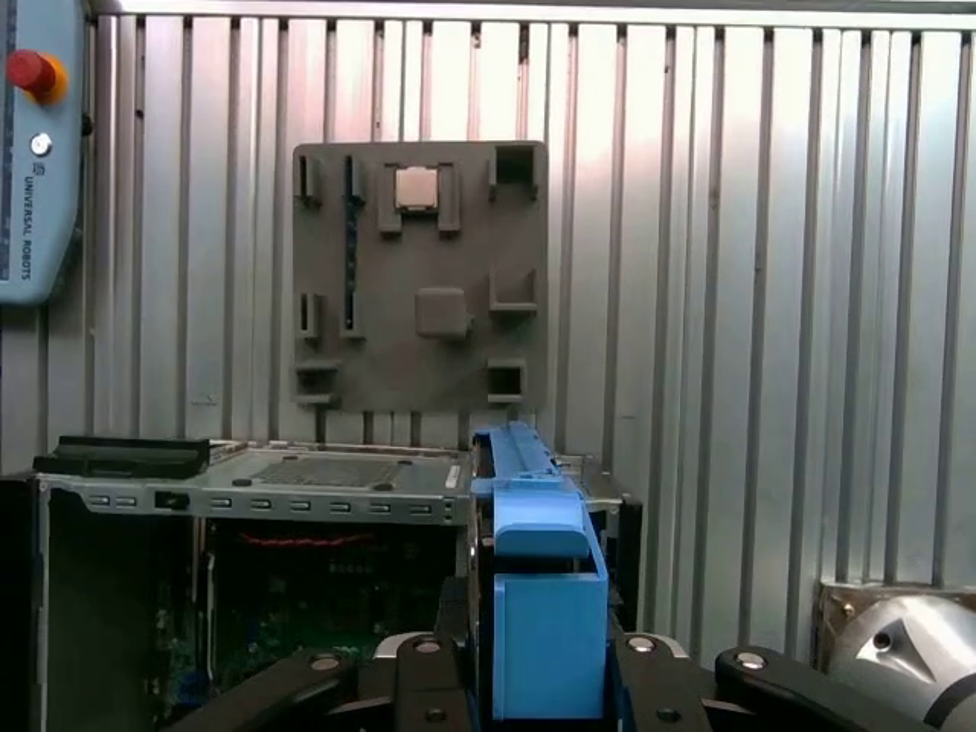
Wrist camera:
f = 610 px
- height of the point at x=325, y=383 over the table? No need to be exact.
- 2 centimetres
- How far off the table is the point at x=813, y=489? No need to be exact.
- 0 centimetres
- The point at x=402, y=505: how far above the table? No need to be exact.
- 17 centimetres
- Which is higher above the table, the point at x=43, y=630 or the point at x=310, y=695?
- the point at x=310, y=695
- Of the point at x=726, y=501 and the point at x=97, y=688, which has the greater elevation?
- the point at x=97, y=688
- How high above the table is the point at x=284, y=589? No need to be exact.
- 2 centimetres
